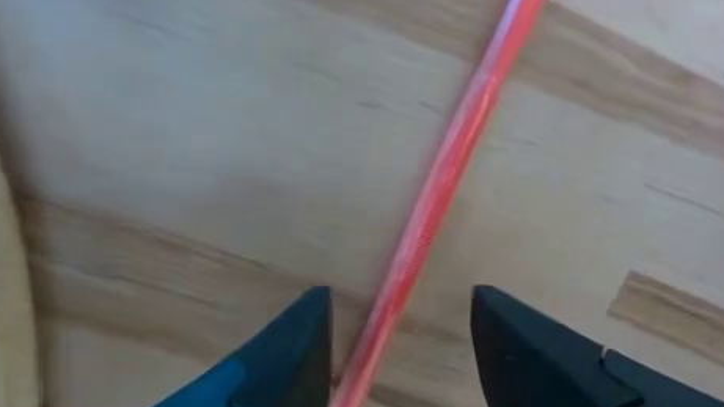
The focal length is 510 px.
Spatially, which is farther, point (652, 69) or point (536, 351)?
point (652, 69)

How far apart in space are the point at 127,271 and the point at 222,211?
0.024 metres

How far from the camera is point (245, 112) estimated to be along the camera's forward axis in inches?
4.10

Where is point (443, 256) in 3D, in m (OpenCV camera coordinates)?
(0.018, 0.012, 0.112)

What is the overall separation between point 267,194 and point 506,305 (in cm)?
5.3

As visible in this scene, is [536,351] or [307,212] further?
[307,212]

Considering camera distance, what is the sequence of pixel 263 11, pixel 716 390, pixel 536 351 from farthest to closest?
1. pixel 716 390
2. pixel 263 11
3. pixel 536 351

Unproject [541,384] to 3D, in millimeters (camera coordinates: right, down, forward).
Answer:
(27, 28, 77)

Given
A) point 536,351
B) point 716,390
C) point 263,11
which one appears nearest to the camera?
point 536,351

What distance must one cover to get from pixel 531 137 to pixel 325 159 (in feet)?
0.143

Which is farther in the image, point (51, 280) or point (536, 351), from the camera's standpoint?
point (51, 280)

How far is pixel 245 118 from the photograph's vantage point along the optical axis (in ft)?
0.342

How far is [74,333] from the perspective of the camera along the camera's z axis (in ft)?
0.355

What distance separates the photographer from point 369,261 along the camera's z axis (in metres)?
0.111

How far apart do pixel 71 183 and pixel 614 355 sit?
104mm

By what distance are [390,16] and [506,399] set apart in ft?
0.249

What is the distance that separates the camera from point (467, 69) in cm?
10.6

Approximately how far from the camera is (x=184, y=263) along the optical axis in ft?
0.354

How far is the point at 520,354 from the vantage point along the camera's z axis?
0.084m

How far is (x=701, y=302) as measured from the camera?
0.388ft

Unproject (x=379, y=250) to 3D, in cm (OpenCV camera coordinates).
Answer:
(0.4, 1.0, 11.1)

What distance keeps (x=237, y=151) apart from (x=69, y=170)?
0.111 feet

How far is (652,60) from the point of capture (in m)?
0.108
